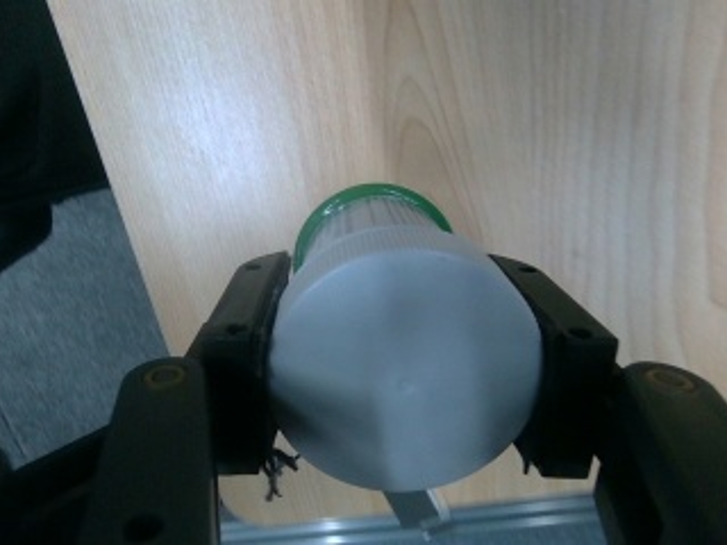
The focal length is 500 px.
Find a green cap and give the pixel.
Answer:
(346, 196)

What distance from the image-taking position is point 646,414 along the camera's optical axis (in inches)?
2.56

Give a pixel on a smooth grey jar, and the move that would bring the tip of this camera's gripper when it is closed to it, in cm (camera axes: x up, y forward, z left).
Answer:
[405,369], offset (-0.8, -3.8, -0.4)

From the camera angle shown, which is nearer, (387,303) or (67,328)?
(387,303)

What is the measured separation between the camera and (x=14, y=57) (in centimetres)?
21.3

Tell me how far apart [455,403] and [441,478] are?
1.4cm

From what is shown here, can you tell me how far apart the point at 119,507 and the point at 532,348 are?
0.194 feet

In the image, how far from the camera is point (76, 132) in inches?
9.66

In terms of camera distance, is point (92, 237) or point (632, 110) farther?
point (92, 237)

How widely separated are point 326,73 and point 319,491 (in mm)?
204

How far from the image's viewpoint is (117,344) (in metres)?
0.901

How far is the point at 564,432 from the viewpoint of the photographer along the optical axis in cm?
7.9

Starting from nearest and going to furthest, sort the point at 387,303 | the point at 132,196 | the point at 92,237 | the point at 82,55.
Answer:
1. the point at 387,303
2. the point at 82,55
3. the point at 132,196
4. the point at 92,237

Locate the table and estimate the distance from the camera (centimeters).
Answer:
(594, 148), 19.8 centimeters

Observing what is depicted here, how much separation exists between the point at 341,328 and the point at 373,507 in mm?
224

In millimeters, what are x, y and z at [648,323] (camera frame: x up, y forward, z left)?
(-23, 227, -127)

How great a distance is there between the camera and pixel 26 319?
0.878 meters

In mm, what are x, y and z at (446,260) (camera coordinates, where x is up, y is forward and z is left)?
(2, 72, -12)

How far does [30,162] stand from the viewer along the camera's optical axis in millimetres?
256

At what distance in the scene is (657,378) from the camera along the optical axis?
0.072 metres
